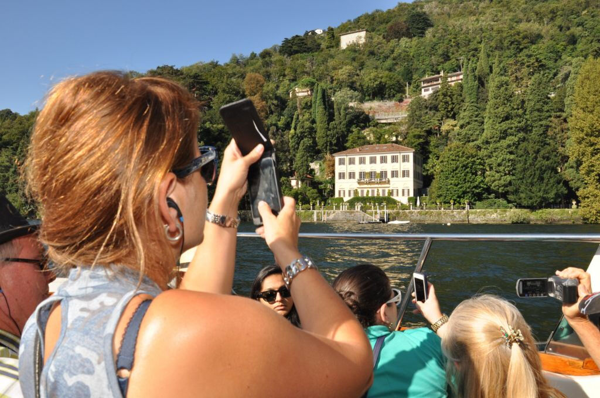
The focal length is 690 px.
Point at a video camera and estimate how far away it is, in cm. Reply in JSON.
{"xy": [549, 288], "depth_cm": 141.7}
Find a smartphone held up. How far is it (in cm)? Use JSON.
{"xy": [265, 165], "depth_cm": 88.8}
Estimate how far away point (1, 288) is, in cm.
111.5
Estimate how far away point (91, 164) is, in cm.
78.7
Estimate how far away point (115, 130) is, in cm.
79.3
